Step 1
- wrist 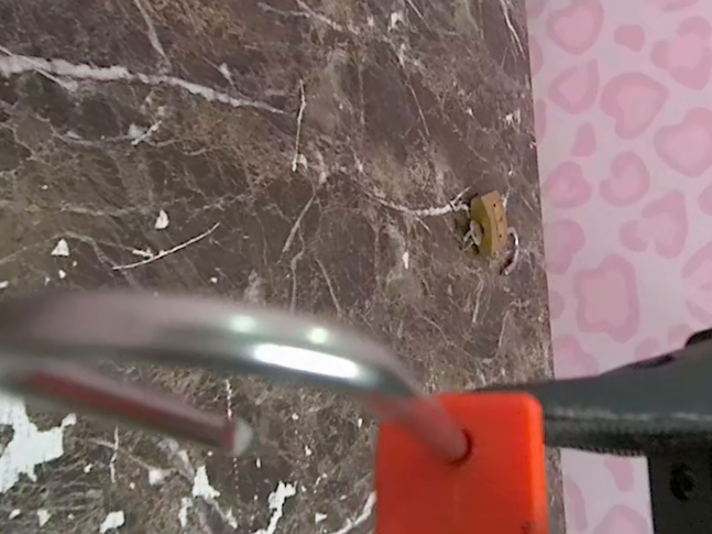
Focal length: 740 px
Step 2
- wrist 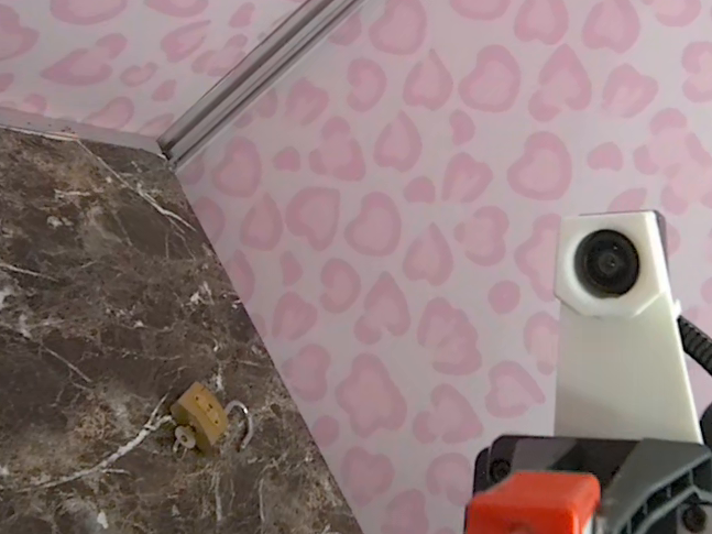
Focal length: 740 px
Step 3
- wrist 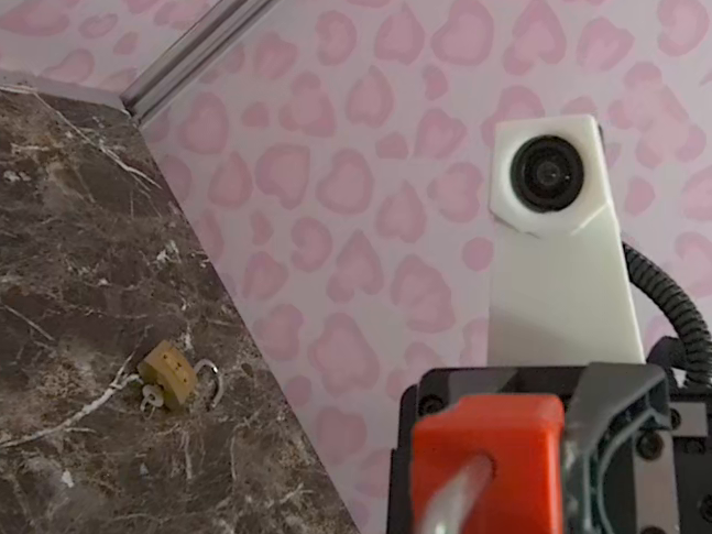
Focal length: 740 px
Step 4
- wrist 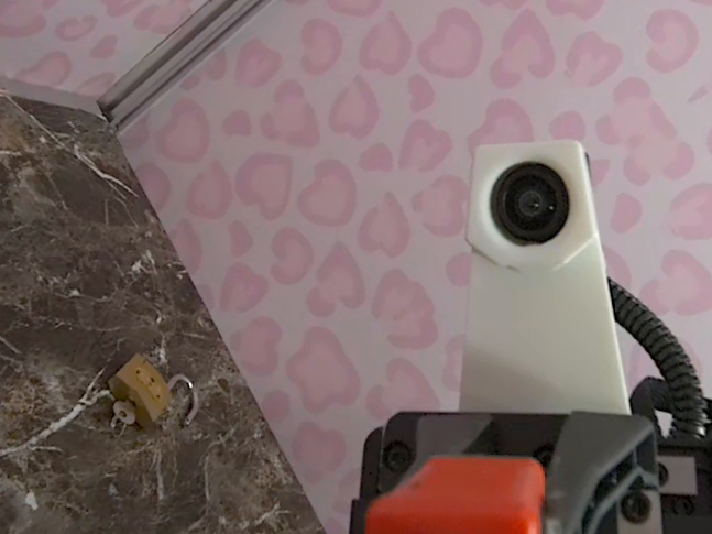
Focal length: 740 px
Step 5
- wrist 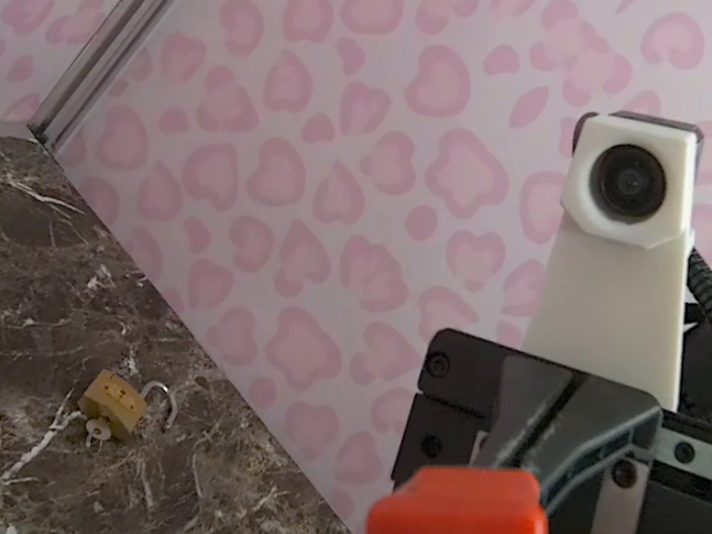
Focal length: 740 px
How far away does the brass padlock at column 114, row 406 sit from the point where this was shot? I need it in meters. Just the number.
0.642
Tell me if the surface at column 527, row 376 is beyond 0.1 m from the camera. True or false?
True
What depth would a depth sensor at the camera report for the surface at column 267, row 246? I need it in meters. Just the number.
0.857
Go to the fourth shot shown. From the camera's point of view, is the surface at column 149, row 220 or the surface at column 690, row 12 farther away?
surface at column 149, row 220
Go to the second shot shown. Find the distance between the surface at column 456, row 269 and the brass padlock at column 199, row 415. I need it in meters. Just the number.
0.317
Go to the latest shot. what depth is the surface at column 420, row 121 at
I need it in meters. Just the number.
0.776
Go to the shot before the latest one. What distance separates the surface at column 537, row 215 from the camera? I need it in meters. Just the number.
0.203
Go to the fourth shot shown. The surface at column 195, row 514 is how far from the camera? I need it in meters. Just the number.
0.638
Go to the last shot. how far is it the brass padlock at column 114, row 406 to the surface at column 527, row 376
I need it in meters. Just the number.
0.506
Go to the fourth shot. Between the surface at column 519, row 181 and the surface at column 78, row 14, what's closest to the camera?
surface at column 519, row 181
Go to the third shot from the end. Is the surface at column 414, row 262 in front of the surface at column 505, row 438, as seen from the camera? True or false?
False
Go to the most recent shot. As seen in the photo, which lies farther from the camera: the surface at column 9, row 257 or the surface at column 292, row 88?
surface at column 292, row 88
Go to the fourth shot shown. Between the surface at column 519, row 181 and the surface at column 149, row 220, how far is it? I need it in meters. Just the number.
0.662
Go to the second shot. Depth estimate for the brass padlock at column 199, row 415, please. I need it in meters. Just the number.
0.673
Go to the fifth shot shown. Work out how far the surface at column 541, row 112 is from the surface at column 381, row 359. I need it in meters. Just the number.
0.306
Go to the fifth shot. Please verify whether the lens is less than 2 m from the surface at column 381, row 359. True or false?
True
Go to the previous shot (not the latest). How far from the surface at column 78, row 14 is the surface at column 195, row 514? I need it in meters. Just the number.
0.458
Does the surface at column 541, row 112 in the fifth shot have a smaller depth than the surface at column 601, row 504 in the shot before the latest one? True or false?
False
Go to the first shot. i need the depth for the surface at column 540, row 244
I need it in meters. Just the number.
0.766
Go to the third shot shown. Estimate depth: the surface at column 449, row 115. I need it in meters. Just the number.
0.806
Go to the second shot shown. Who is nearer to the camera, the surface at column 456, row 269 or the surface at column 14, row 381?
surface at column 14, row 381
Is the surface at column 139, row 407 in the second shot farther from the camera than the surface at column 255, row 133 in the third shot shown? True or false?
False
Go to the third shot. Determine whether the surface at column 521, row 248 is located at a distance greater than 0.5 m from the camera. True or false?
False
